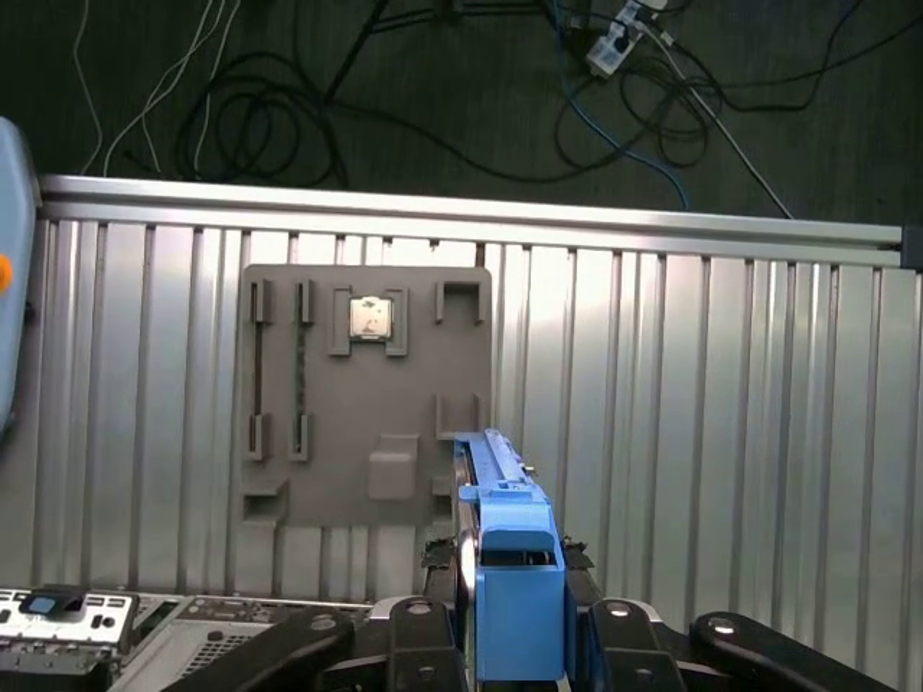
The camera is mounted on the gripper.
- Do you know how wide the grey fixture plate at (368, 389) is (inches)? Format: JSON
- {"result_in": 8.1}
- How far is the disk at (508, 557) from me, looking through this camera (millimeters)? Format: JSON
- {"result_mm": 136}
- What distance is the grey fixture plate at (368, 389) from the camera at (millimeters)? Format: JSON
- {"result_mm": 474}
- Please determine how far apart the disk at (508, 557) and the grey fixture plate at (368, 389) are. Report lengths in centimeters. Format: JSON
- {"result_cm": 35.0}
